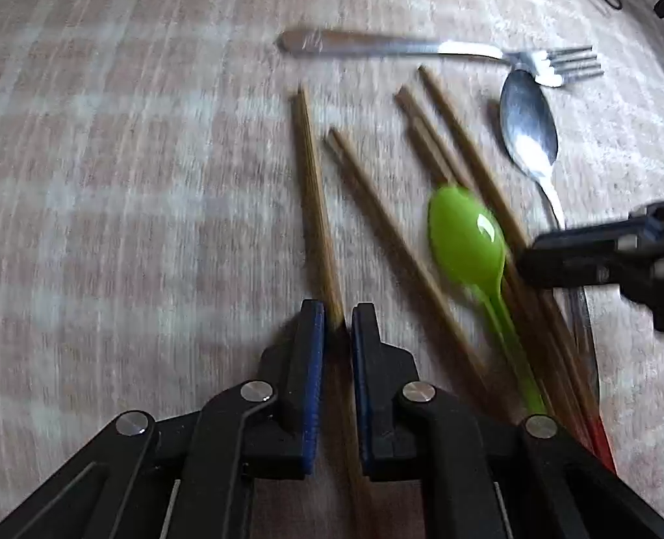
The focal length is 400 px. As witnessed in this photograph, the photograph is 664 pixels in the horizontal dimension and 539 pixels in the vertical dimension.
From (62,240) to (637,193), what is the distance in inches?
10.79

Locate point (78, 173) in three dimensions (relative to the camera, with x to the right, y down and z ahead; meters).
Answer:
(-0.092, -0.032, 0.121)

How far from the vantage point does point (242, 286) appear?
0.127m

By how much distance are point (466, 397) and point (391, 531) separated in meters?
0.056

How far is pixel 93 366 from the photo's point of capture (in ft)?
0.365

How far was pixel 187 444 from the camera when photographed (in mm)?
71

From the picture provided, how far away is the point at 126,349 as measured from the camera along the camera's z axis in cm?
11.5

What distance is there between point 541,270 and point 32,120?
0.678 feet

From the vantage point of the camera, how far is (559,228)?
157mm

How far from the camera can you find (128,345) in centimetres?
11.5

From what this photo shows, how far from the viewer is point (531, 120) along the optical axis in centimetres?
15.6

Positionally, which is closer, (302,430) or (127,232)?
(302,430)

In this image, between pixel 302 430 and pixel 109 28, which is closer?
pixel 302 430

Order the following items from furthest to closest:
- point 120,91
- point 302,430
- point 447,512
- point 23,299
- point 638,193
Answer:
point 638,193 → point 120,91 → point 23,299 → point 302,430 → point 447,512

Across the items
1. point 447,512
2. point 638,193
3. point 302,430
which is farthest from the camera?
point 638,193

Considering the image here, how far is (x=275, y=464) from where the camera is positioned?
0.232ft

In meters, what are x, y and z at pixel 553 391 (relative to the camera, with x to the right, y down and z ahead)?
(0.089, 0.052, 0.140)

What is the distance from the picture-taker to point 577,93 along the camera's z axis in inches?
7.10

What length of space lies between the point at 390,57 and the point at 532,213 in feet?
0.303

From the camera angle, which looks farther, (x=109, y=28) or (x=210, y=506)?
(x=109, y=28)

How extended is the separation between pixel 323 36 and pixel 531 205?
4.59 inches

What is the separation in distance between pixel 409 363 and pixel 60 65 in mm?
174

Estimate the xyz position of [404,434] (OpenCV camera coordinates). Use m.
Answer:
(0.014, 0.034, 0.075)
